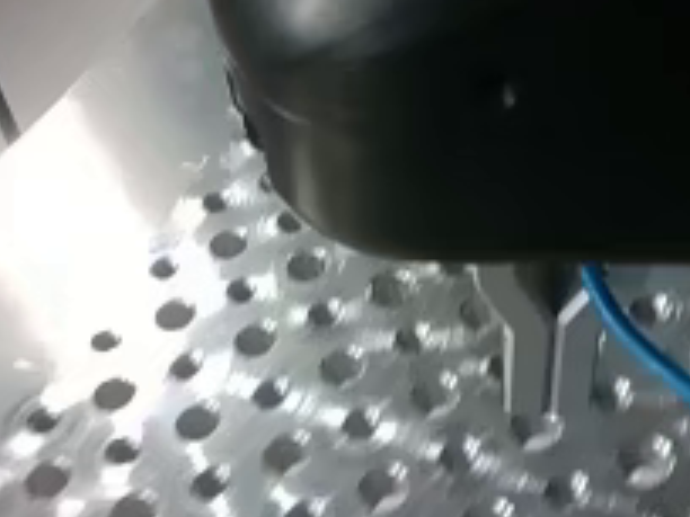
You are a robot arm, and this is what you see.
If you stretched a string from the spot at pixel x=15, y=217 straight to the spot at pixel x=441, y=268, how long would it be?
10.5 cm.
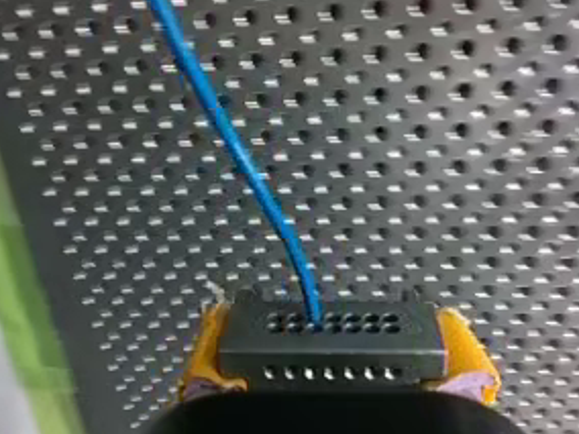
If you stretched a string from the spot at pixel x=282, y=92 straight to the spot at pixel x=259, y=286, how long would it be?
12.6 cm.
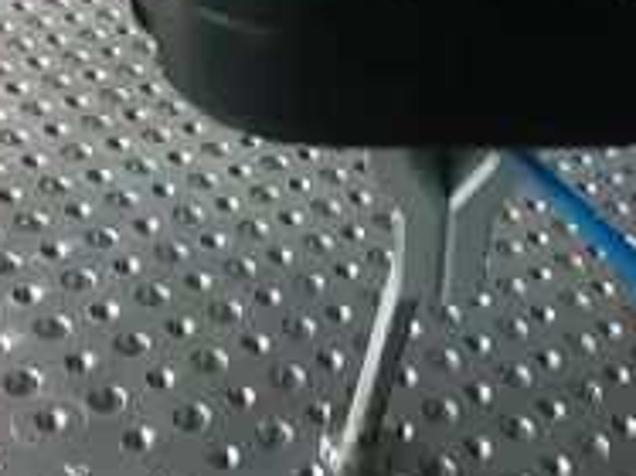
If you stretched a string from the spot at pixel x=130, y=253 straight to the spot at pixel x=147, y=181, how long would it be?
3.7 cm.
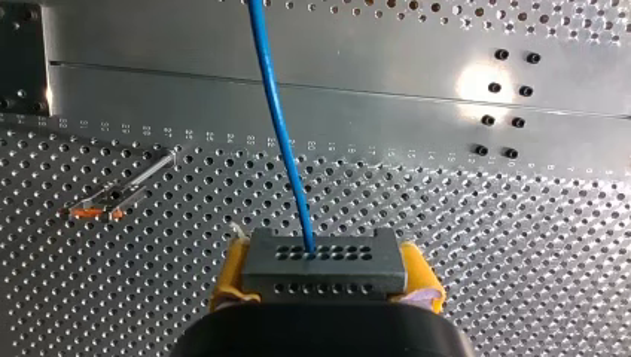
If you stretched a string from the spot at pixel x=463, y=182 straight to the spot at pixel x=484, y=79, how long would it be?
10.2 cm.
